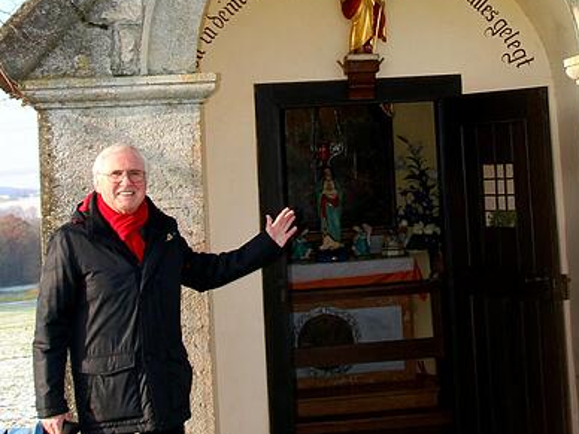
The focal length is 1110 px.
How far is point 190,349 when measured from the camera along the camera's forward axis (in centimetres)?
517

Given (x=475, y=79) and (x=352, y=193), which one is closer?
(x=475, y=79)

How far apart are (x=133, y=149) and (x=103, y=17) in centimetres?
105

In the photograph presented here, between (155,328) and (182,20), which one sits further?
(182,20)

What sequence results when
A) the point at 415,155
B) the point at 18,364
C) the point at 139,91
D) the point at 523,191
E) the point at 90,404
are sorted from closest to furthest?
the point at 90,404
the point at 139,91
the point at 523,191
the point at 415,155
the point at 18,364

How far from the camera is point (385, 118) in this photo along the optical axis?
9.14 m

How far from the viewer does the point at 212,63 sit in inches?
272

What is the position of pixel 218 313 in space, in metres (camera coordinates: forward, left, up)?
(6.92, 0.44, -0.60)

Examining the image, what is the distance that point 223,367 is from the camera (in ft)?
22.7

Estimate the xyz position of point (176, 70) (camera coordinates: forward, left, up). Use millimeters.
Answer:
(5180, 515, 670)

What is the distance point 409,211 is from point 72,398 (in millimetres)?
4402

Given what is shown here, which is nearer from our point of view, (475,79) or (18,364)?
(475,79)

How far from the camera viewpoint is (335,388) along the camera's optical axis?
807 centimetres

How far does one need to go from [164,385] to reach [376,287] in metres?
3.89

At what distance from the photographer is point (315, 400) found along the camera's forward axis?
305 inches

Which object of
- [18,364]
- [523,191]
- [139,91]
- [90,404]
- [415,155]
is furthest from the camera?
[18,364]

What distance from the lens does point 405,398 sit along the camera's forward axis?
786 cm

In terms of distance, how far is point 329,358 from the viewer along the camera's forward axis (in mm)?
7439

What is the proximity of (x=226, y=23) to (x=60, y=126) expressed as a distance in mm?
1957

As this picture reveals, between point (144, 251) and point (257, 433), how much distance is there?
282cm

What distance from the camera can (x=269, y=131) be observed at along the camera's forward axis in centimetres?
693

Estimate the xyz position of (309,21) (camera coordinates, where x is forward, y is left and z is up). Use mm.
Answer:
(6928, -126, 1207)

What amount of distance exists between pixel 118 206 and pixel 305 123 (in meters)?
4.56
